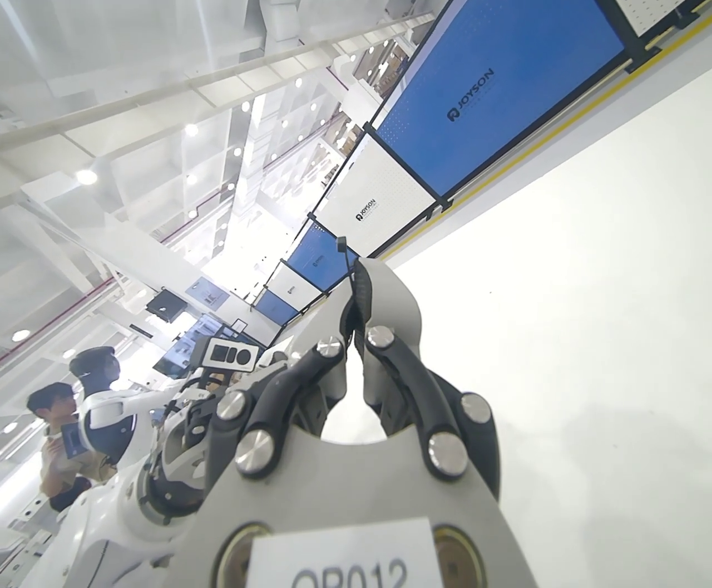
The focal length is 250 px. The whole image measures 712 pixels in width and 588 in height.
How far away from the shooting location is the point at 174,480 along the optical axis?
0.675ft

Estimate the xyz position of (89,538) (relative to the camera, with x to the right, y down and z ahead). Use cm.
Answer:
(-24.3, 22.4, 20.5)

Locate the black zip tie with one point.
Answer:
[341,244]

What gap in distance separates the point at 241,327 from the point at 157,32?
3.668 meters

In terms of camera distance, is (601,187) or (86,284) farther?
(86,284)

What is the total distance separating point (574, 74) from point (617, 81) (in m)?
0.218

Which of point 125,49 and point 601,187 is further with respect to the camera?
point 125,49

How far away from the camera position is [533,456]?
0.181 meters

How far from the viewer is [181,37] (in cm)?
301.5

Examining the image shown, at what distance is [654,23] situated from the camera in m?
1.207

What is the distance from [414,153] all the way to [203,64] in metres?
3.579

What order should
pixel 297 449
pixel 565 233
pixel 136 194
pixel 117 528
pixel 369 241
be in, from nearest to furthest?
pixel 297 449 → pixel 117 528 → pixel 565 233 → pixel 369 241 → pixel 136 194

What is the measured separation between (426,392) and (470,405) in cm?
1.3

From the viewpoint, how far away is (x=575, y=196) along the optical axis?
0.314 meters

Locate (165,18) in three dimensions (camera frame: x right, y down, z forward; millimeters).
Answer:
(-2358, -2914, 2785)

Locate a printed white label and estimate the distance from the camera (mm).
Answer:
(339, 550), 44 mm

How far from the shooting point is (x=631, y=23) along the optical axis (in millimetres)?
1231

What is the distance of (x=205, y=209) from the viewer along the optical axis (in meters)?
4.853

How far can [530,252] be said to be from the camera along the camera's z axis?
31.4cm
